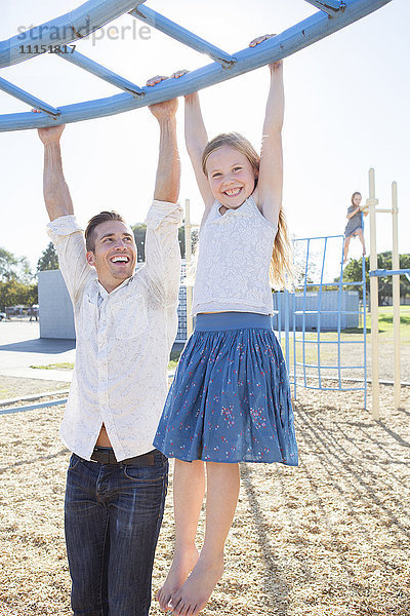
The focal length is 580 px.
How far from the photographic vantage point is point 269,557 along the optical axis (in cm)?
296

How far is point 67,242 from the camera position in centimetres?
217

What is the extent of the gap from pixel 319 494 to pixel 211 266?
2.77 meters

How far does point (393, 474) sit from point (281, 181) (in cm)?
335

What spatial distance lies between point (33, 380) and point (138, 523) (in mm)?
8276

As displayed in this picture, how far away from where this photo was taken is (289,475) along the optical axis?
4.39m

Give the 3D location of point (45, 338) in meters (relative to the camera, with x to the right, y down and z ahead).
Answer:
(-6.07, 1.15, 22.02)

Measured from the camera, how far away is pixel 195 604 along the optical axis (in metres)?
1.44

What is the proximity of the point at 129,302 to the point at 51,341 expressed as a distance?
19.1 metres

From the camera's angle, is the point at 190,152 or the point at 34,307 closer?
the point at 190,152

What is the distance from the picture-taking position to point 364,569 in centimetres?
281

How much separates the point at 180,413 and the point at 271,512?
2299 millimetres

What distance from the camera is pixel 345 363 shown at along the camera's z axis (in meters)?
11.6

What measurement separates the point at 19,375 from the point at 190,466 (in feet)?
30.9

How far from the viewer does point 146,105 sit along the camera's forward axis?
6.42 feet

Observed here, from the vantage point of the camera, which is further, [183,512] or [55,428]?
[55,428]

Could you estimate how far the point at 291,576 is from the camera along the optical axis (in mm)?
2758

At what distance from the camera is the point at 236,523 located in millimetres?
3469

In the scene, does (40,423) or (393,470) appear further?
(40,423)

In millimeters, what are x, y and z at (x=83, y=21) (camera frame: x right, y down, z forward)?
(-273, -644, 1299)

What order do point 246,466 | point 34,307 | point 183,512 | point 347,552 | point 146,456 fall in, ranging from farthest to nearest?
point 34,307 → point 246,466 → point 347,552 → point 146,456 → point 183,512

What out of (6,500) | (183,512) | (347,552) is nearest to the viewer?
(183,512)

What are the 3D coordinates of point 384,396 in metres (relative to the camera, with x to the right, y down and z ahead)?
(2.38, 1.17, 7.64)
